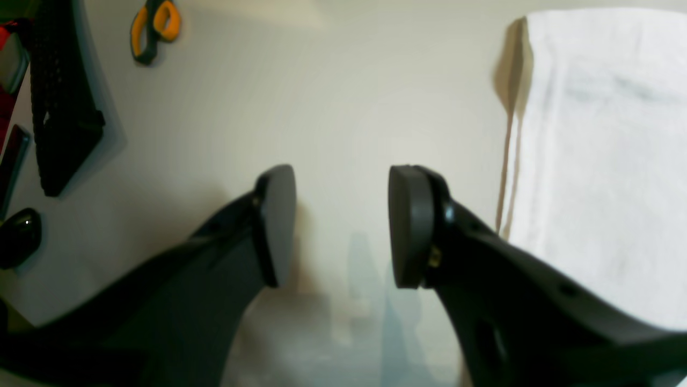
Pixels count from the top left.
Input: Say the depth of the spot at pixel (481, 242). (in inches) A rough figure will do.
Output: 3 inches
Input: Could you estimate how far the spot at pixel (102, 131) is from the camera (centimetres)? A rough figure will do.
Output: 37 centimetres
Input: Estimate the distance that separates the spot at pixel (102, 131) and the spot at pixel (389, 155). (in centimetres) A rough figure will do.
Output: 38 centimetres
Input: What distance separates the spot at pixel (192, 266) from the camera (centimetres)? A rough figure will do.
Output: 6 centimetres
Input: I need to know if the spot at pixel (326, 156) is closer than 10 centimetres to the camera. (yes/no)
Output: no
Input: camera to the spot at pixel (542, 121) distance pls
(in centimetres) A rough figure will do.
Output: 18 centimetres
